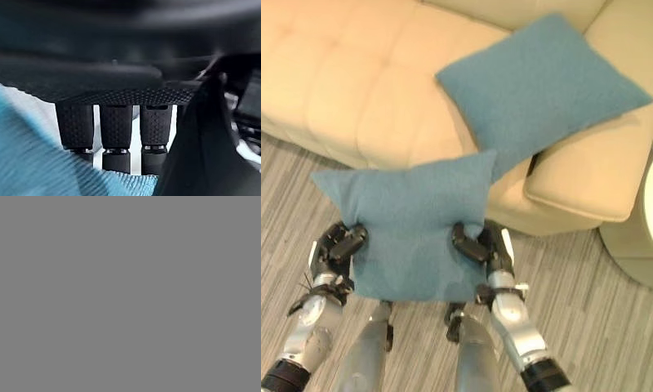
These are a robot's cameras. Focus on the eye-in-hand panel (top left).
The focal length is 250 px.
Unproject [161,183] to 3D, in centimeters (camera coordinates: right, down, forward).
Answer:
(1.0, 2.7, 7.7)

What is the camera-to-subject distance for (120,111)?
0.126 m

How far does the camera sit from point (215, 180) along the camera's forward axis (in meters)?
0.057

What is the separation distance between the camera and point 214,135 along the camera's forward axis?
0.058 meters

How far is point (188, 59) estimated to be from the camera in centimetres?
6.2

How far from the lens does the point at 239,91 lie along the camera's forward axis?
62mm

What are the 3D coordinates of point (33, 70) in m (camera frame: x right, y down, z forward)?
(-0.024, -0.007, 0.067)

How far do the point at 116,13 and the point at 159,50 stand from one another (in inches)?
0.48

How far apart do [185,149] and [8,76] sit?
0.053 metres

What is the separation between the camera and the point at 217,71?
6.7 cm

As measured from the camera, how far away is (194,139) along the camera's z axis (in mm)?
63

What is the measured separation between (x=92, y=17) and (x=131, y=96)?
38 millimetres

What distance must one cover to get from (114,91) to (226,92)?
38 mm

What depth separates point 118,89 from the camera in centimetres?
8.0

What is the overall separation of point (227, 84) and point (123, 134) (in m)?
0.082

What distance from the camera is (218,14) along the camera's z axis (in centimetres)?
5.7

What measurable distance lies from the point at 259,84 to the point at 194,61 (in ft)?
0.054

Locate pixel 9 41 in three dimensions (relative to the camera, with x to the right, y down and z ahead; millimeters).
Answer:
(-27, -12, 61)
